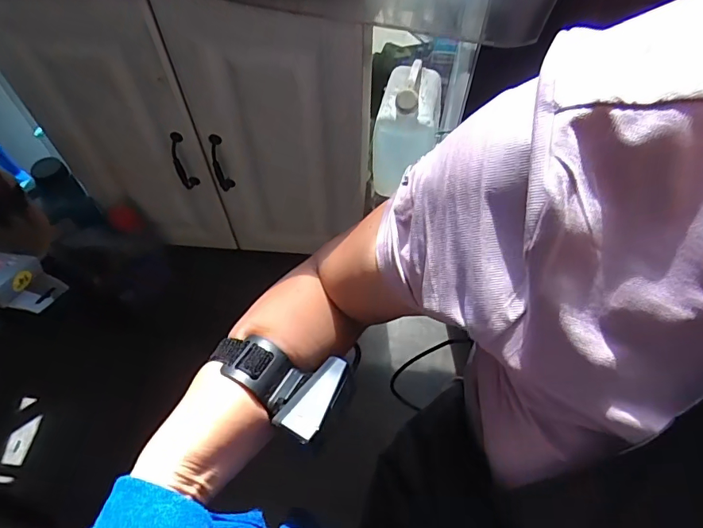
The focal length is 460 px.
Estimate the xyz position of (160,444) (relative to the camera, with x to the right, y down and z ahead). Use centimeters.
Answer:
(-38.7, 36.5, 93.3)

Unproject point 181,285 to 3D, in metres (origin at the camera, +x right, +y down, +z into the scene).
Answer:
(-0.335, 0.041, 0.906)

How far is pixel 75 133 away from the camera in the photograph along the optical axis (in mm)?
717

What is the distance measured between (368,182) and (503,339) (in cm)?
95.3

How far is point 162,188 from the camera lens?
811 mm

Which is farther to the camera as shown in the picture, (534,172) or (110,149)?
(110,149)

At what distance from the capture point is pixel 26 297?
0.45 m

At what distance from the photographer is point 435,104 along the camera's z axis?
0.92 m

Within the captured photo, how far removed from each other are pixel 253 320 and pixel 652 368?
0.816 ft

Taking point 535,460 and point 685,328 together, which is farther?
point 535,460

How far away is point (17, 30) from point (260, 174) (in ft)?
1.17

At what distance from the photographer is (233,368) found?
315mm

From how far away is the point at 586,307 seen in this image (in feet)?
0.62

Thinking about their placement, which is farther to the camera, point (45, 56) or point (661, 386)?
point (45, 56)

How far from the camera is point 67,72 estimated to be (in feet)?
2.04

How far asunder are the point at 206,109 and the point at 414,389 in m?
0.48

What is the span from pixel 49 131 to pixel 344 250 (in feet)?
2.08

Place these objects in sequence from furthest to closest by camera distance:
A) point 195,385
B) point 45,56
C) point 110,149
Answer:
point 195,385, point 110,149, point 45,56

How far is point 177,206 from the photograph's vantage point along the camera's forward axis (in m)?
0.85

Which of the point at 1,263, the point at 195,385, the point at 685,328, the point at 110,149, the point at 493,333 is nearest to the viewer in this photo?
the point at 685,328

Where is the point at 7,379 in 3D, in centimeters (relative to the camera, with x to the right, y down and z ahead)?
(-60.8, 20.4, 81.2)

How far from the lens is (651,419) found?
187 millimetres

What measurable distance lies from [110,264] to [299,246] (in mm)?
348
